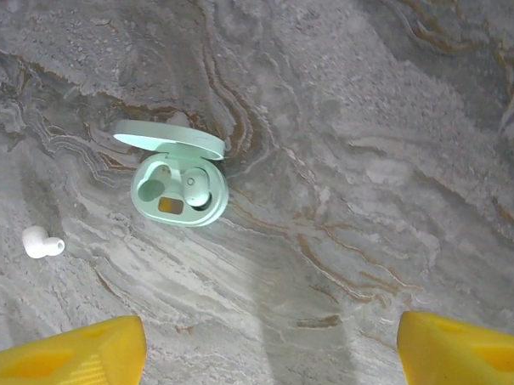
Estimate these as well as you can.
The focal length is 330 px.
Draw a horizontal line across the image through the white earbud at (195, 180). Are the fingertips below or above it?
The fingertips appear below the white earbud at (195, 180) in the image.

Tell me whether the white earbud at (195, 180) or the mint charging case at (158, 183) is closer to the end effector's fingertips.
Closest is the white earbud.

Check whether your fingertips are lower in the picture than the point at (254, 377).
No.

